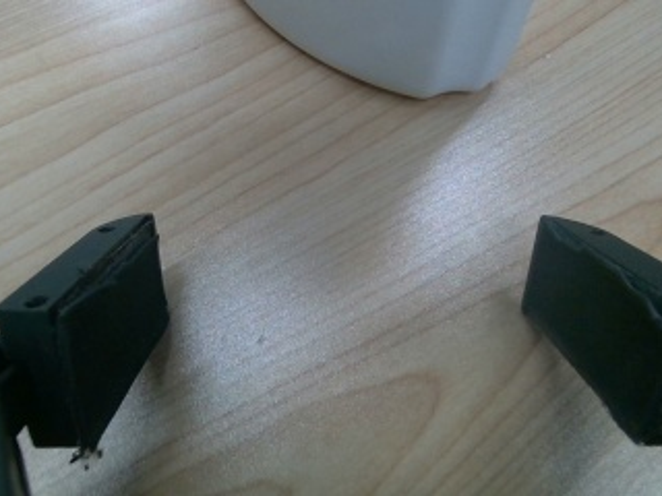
<question>How far is point [327, 437] from me, looking through this camera? Reply in plain English.</question>
<answer>Somewhere near 0.090 m.</answer>
<question>what is distance of point [187, 315] to the camera
Reply in plain English.</question>
<answer>Roughly 0.099 m from the viewpoint.</answer>
<question>In the actual world, point [278, 125] is how far from point [187, 315]? Reply in plain English.</question>
<answer>Roughly 0.057 m.</answer>
<question>Find the distance between point [52, 139] and the camera. Reply in plain English.</question>
<answer>It's 0.117 m away.</answer>
<question>Does point [636, 298] lie beyond 0.2 m of the camera?</question>
<answer>nope</answer>
<question>What's the as-the-crow-flies distance from point [636, 298] to point [327, 437]? Reply in plain English.</question>
<answer>About 0.060 m apart.</answer>
<question>What's farther from the viewpoint: point [147, 91] or point [141, 218]? Reply in plain English.</question>
<answer>That would be point [147, 91].</answer>
<question>does point [278, 125] exceed 0.05 m in distance from the camera</question>
<answer>yep</answer>
